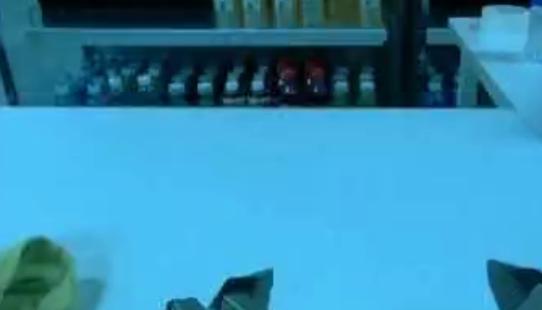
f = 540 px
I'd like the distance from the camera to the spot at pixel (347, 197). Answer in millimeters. 483 millimeters
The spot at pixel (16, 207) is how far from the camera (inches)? 20.3 inches
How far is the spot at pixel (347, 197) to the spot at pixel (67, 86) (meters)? 1.231 meters
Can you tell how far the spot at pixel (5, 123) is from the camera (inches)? 27.7 inches
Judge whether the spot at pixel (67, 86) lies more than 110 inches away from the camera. No
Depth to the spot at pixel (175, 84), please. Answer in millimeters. 1487 millimeters
